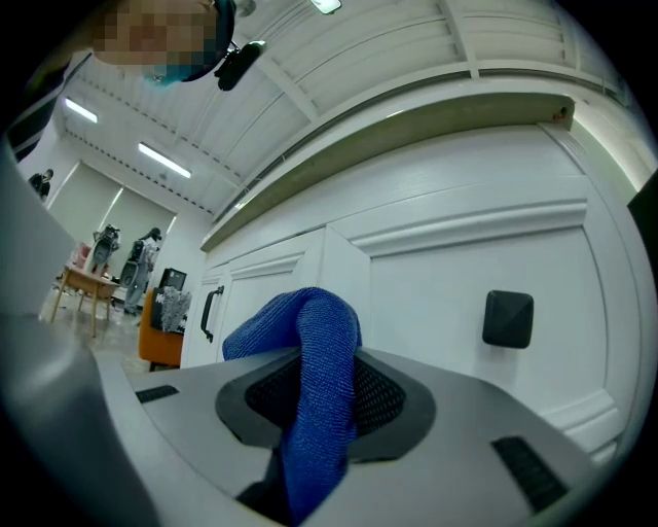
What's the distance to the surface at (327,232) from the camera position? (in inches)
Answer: Somewhere near 6.7 inches.
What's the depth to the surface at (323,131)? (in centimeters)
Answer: Roughly 166.9 centimeters.
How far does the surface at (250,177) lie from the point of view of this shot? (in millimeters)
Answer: It's 2403 millimeters away.
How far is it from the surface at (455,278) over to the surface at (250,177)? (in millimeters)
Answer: They're about 3222 millimeters apart.
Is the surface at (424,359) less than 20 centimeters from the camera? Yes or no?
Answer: Yes.
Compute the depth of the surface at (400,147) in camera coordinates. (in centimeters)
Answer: Depth: 15.9 centimeters.
